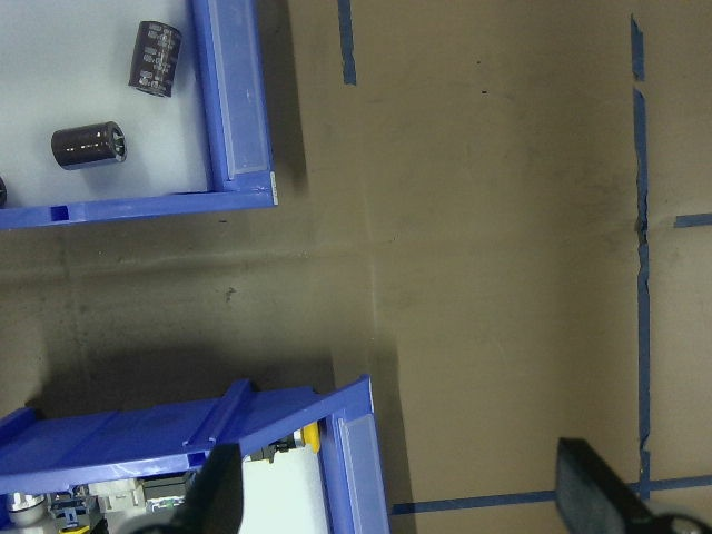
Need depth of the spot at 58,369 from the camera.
around 44.1 centimeters
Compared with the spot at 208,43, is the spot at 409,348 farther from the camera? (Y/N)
Y
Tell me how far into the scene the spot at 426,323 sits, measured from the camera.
around 44.1 centimeters
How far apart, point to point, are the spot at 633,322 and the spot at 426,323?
around 18.0 centimeters
